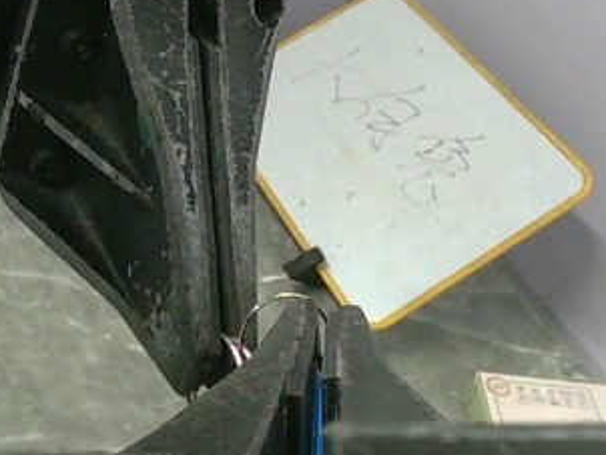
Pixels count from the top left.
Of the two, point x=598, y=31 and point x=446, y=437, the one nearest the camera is point x=446, y=437.
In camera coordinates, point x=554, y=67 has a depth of 655 mm.
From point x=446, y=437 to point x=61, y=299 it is 540 mm.
